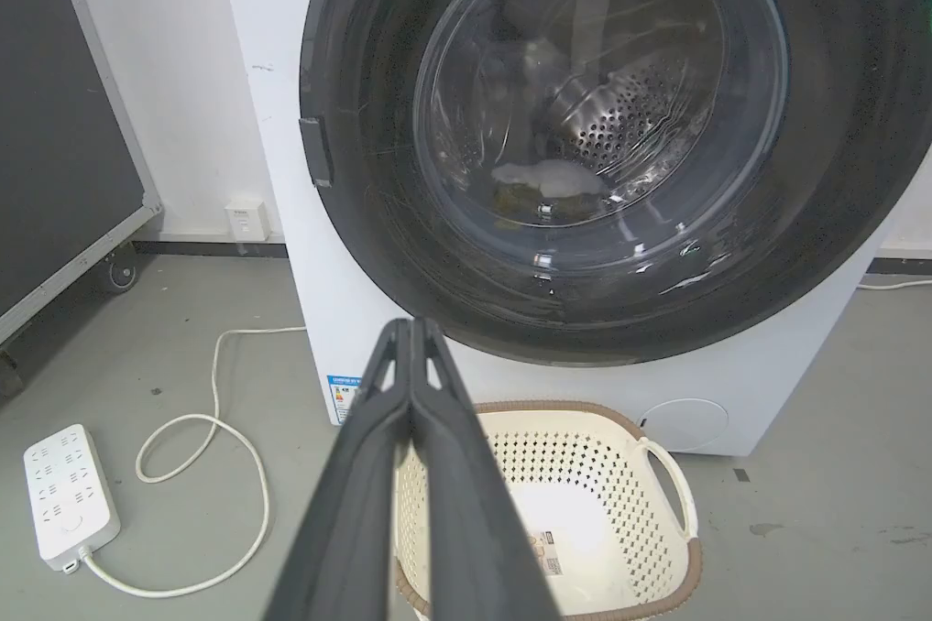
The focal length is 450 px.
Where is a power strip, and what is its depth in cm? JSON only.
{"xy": [76, 518], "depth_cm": 61.2}
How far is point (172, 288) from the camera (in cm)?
114.7
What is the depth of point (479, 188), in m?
0.47
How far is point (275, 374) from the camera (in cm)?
85.8
